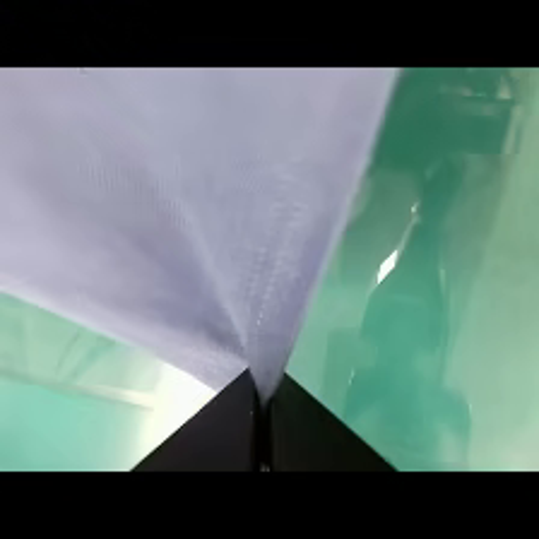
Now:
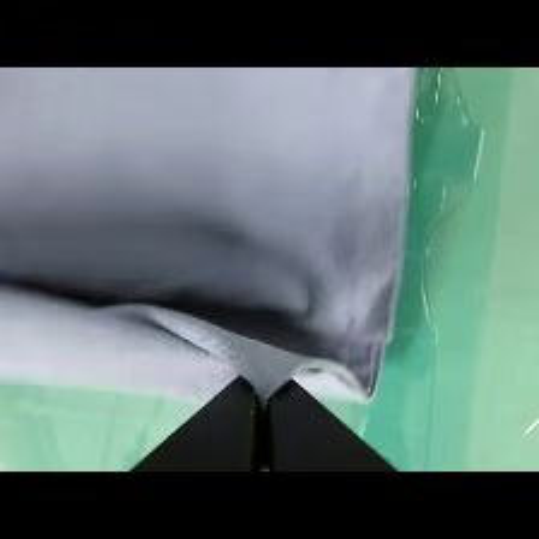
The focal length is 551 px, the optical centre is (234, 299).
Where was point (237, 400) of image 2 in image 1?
on the gripper
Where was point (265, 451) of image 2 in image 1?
on the gripper
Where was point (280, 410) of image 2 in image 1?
on the gripper
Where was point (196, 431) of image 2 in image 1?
on the gripper
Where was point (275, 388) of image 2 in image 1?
on the gripper
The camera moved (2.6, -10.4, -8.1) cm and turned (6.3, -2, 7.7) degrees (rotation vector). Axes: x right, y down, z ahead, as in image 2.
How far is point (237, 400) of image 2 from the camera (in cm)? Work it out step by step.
Match in image 1: it moves with the camera, so can't triangulate
Depth ~ 13.3 cm
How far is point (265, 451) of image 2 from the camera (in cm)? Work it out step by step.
Match in image 1: it moves with the camera, so can't triangulate
Depth ~ 12.9 cm
